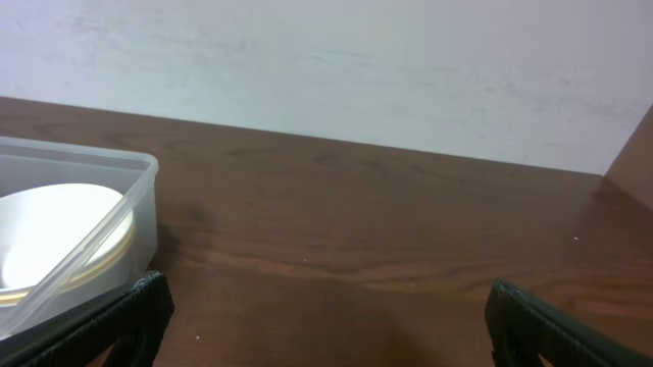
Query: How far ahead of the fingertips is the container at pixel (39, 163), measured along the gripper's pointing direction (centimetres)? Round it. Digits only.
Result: 19
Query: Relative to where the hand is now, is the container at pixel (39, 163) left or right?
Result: left
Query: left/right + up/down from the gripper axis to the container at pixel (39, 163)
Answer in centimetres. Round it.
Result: left by 25, down by 3
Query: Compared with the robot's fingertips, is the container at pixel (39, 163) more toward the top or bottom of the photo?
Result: top
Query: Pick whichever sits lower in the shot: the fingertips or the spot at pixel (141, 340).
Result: the spot at pixel (141, 340)
